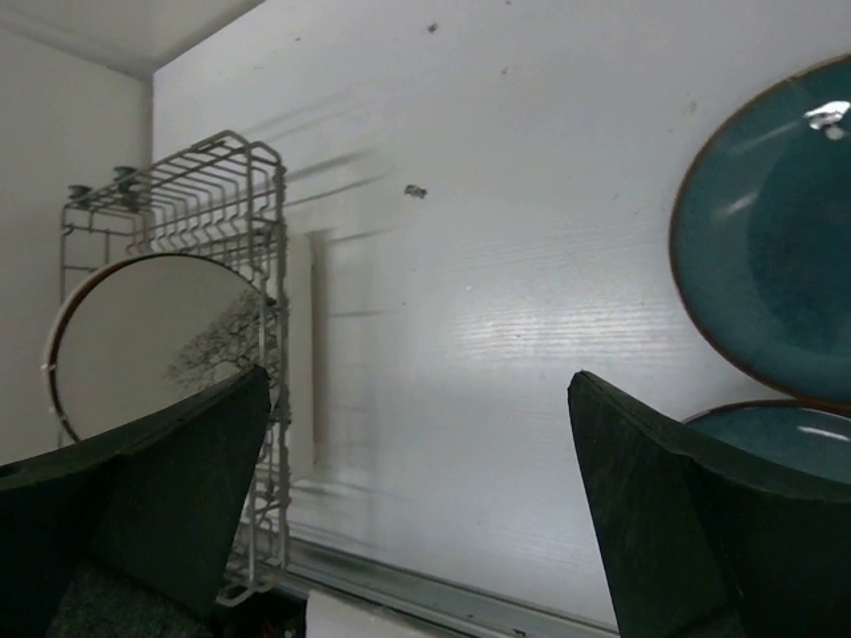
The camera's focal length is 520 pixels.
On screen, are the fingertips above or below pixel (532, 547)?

Above

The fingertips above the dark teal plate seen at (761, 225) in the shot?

No

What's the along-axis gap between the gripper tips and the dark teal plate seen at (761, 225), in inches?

7.6 inches

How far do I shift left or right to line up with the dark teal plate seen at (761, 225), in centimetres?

Right: 22.4 centimetres

